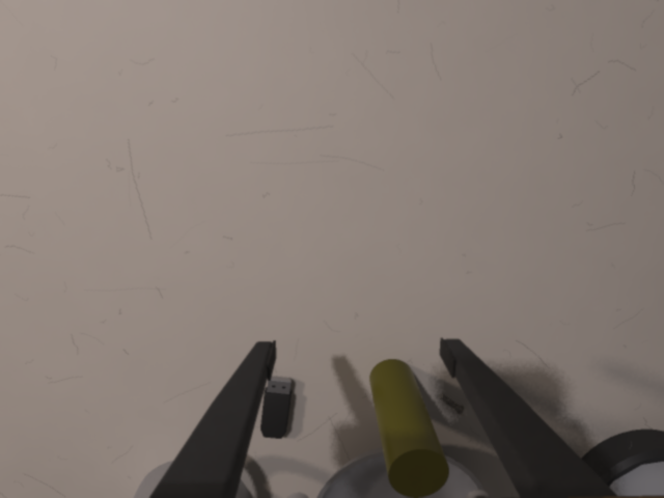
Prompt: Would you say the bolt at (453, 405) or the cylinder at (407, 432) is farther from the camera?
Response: The bolt.

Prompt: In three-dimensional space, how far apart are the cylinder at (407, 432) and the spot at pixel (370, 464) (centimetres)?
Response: 9.6 cm.

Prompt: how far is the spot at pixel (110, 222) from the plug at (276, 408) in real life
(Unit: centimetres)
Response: 14.6 cm.

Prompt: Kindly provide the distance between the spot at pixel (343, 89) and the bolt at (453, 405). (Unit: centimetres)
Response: 20.0 cm.

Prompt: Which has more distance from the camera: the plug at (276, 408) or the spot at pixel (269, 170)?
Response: The plug at (276, 408).

